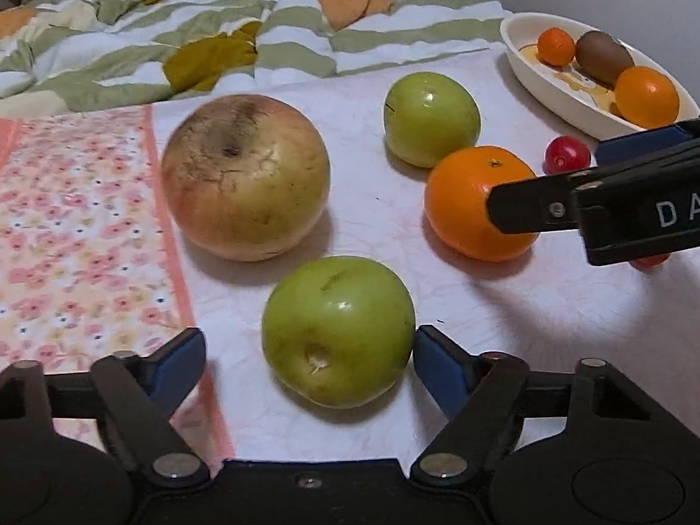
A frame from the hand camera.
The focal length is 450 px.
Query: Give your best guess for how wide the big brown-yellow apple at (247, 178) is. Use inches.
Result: 2.7 in
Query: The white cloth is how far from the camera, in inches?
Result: 7.3 in
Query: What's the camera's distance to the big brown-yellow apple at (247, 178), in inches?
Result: 6.5 in
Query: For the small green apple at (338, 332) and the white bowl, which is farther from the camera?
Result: The white bowl
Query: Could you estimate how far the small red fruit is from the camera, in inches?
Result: 9.3 in
